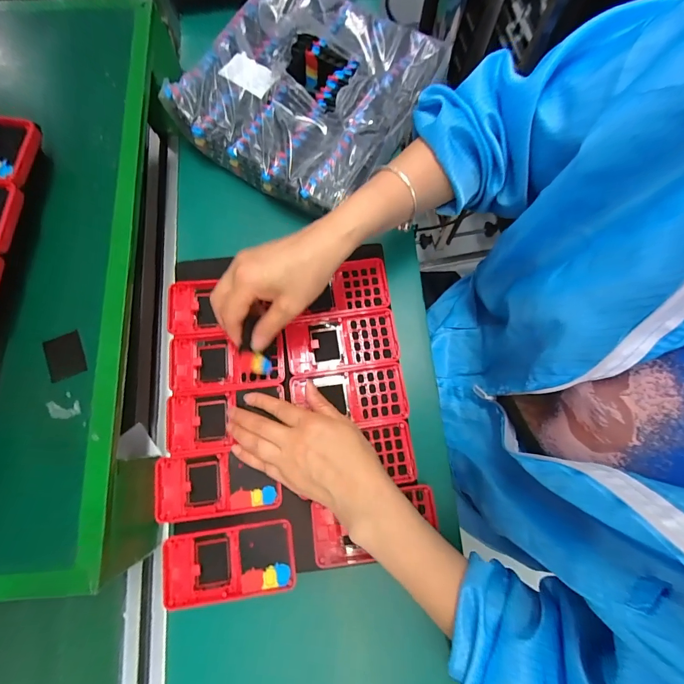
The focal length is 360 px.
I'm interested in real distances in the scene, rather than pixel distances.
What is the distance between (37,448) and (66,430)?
0.091 feet

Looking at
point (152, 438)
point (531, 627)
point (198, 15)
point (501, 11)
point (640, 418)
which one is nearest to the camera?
point (640, 418)

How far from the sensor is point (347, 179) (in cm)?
43.0

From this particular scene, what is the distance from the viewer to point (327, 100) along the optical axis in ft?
1.528

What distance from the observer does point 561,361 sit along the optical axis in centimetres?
27.3

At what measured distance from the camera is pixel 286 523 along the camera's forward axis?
1.177 ft

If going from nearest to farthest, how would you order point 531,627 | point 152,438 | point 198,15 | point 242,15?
point 531,627, point 152,438, point 242,15, point 198,15

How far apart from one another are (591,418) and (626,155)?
0.575ft

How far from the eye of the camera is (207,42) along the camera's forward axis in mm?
572

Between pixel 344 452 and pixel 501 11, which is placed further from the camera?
pixel 501 11

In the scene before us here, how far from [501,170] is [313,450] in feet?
1.054

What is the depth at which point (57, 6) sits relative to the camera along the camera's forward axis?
1.344 ft

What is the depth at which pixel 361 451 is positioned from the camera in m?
0.334

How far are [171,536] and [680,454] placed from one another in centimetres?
40.9

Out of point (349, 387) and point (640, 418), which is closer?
point (640, 418)

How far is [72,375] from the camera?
1.000ft

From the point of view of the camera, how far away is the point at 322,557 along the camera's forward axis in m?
0.352

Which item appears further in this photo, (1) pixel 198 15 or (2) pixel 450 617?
(1) pixel 198 15

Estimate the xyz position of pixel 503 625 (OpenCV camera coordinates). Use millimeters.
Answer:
(122, 215, 276)

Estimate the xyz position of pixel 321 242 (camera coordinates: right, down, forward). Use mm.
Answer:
(-18, -87, 319)

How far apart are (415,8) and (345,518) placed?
79.64 inches

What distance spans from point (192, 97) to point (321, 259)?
0.312 meters

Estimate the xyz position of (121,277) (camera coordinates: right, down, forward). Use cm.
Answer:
(-20.7, -6.0, 34.1)
